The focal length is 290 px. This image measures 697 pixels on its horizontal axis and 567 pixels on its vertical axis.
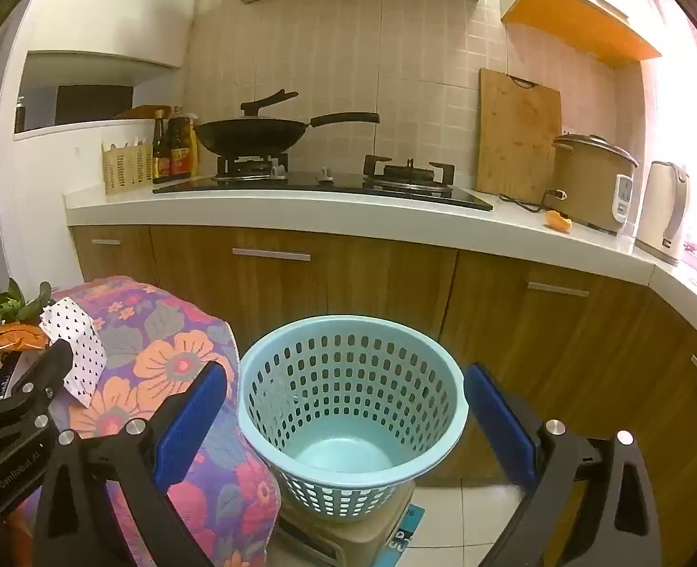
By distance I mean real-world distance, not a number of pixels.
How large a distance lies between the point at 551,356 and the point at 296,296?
51.3 centimetres

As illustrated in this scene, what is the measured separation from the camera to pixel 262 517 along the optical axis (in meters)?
0.174

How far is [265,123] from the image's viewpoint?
58.0cm

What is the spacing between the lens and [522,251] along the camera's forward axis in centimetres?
38.3

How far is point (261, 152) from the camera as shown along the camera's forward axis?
26.64 inches

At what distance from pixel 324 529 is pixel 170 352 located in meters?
0.343

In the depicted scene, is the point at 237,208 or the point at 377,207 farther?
the point at 237,208

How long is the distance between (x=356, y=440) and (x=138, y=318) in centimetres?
41.8

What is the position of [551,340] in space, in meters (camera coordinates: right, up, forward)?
(0.389, -0.108, 0.452)

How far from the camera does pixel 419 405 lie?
15.37 inches

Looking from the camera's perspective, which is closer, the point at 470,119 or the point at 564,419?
the point at 564,419

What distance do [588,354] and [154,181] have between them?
1325 millimetres

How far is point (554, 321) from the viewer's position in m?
0.434

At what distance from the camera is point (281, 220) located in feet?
1.431

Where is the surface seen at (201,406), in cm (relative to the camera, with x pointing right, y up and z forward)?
(-4.9, -4.1, 8.3)

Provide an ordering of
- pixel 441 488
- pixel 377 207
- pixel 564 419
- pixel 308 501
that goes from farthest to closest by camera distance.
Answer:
pixel 441 488, pixel 564 419, pixel 377 207, pixel 308 501

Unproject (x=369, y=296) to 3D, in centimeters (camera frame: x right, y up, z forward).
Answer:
(3.4, -2.1, 48.0)

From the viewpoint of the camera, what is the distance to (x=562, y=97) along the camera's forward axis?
659 mm

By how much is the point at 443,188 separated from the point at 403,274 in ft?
0.956

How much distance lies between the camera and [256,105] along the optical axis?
64.2 cm

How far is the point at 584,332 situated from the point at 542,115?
735mm

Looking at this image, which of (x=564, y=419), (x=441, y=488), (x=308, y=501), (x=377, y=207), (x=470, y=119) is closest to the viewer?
(x=308, y=501)

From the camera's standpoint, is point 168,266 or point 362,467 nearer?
point 362,467
